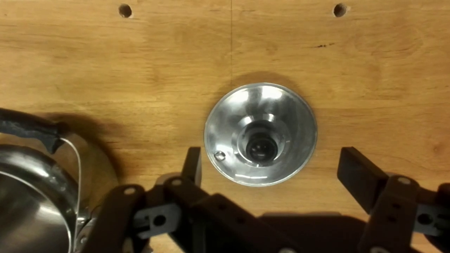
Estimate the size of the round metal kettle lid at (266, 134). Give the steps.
True size ≈ 9.6 cm
Edge pixels: (204, 134), (316, 134)
Size in the image = 316 - 204 = 112 px
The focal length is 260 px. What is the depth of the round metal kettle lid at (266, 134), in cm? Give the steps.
Distance = focal length * true size / size in the image = 260 * 9.6 / 112 = 22.3 cm
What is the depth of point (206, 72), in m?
0.210
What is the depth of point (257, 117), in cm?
21.5
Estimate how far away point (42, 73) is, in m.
0.214
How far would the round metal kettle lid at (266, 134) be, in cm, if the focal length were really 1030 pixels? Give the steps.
Distance = focal length * true size / size in the image = 1030 * 9.6 / 112 = 88.3 cm
